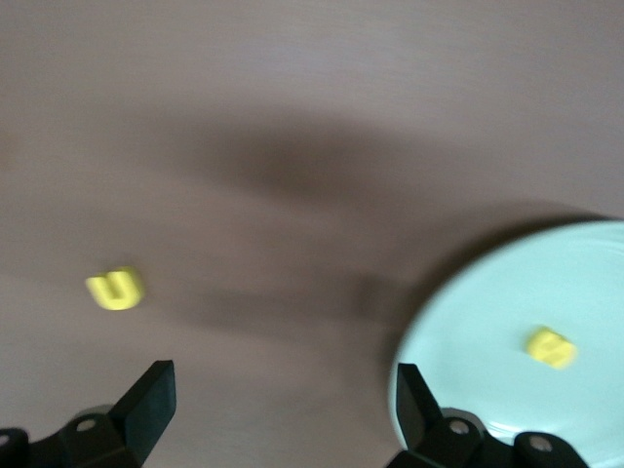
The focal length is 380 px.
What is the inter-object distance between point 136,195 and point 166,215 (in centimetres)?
1.9

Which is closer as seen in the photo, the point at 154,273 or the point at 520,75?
the point at 520,75

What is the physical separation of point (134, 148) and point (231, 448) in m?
0.211

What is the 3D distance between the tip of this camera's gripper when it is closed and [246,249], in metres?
0.078

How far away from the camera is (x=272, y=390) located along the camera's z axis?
0.810ft

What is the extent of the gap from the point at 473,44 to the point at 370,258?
0.117 m

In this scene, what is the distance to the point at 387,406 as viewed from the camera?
0.807 ft

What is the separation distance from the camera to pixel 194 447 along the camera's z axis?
10.54 inches

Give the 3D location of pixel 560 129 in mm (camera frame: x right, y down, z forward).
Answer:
(121, -52, 184)

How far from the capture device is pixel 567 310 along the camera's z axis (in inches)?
8.28

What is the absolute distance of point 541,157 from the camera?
0.189 metres

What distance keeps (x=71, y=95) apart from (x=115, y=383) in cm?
18.3

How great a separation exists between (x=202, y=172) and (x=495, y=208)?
157 mm

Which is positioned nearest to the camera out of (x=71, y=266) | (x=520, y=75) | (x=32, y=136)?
(x=520, y=75)

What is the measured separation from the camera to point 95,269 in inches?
8.83

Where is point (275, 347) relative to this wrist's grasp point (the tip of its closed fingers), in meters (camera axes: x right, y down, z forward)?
(-0.014, 0.010, 0.072)

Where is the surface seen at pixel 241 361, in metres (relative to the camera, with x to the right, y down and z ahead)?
(-0.047, 0.080, 0.240)

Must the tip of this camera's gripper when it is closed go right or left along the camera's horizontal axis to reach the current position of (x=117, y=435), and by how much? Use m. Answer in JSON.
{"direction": "left", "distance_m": 0.044}

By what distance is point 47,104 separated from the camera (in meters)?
0.193

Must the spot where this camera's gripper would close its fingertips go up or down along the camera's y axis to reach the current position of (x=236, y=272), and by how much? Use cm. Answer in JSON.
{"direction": "up", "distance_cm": 3.8}

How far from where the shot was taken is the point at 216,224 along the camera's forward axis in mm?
210

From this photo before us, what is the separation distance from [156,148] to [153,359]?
136 millimetres

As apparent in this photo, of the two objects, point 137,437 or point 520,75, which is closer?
point 137,437

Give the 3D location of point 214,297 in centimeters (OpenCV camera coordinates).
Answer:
(-6.0, 3.7, 22.6)

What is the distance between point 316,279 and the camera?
0.715ft

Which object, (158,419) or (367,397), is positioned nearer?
(158,419)

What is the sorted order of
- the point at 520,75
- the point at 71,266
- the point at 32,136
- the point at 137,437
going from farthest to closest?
the point at 71,266 → the point at 32,136 → the point at 520,75 → the point at 137,437
